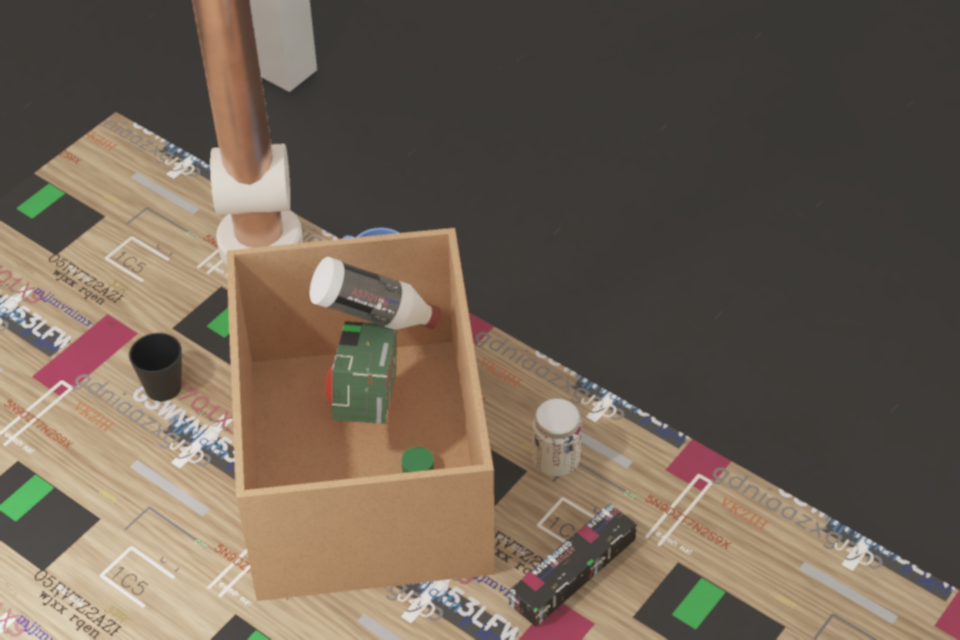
- If I drew a straight line from the jar at (556, 437) to the cylinder at (417, 460), how long would it be? Round it.
- 0.2 m
- So how far away from us is the cup at (158, 365) in this picture? Round it.
- 2.4 m
- Find the real distance, not the image one, between point (631, 520) and the bottle at (370, 296). Round it.
- 0.4 m
- Which of point (528, 339) and the cylinder at (417, 460) is the camera farther from?
- point (528, 339)
- how far between the cup at (158, 365) and point (394, 225)
Round it.
- 1.3 m
- I'd like the distance from the camera to point (214, 293). Round it.
- 2.6 m
